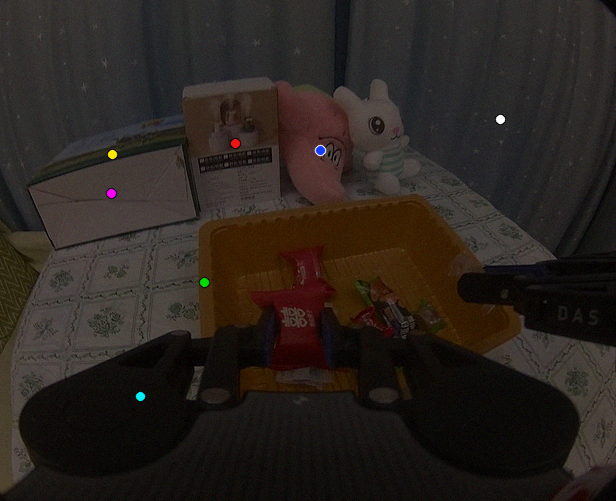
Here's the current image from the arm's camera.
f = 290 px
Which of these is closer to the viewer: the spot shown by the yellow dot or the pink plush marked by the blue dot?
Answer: spot shown by the yellow dot
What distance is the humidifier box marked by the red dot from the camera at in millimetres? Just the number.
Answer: 381
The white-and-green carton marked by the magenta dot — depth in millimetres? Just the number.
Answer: 340
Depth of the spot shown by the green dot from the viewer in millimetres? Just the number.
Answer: 234
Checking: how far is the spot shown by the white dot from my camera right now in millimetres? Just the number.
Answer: 625
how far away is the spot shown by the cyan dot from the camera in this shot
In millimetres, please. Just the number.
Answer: 54
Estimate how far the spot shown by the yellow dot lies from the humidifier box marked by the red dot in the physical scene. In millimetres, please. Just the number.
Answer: 178
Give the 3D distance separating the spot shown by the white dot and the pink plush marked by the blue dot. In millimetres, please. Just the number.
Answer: 626
